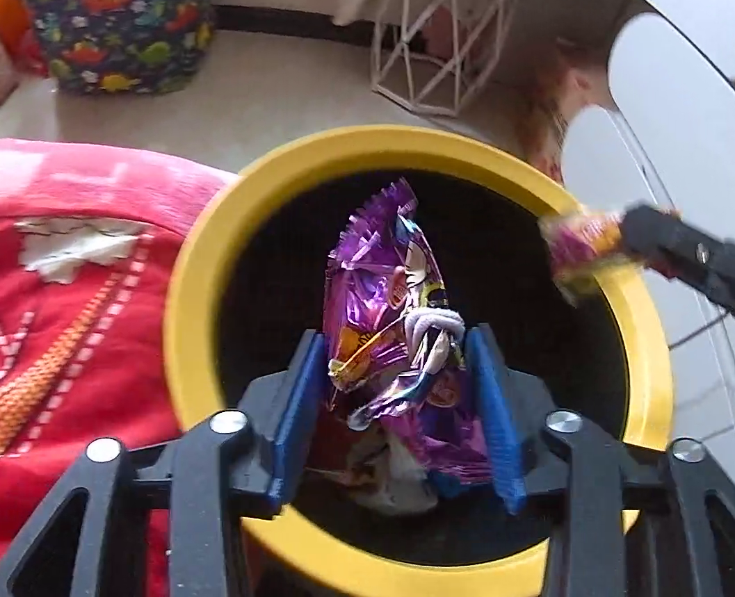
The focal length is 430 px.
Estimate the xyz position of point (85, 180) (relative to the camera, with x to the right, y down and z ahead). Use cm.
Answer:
(-18.1, -6.8, 22.2)

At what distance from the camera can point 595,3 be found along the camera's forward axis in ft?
3.03

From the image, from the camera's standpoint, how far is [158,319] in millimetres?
197

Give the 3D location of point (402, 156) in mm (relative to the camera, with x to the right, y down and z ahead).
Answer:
(22, -88, 253)

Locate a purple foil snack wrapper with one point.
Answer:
(387, 299)

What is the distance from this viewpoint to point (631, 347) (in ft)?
0.73

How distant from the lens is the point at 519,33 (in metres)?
1.04

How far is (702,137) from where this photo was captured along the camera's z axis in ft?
1.20

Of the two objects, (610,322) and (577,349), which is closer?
(610,322)

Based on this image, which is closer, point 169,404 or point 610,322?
point 169,404

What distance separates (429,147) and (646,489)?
0.767 ft

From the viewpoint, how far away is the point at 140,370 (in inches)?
7.13

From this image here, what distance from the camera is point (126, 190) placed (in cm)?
23.0

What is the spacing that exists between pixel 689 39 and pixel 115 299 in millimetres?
664

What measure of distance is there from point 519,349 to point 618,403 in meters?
0.10

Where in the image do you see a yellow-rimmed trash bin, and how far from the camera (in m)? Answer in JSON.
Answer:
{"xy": [192, 285], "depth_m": 0.173}

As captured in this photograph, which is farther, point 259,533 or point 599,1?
point 599,1

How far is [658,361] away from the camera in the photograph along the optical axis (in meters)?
0.21

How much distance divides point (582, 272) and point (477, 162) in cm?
12.6
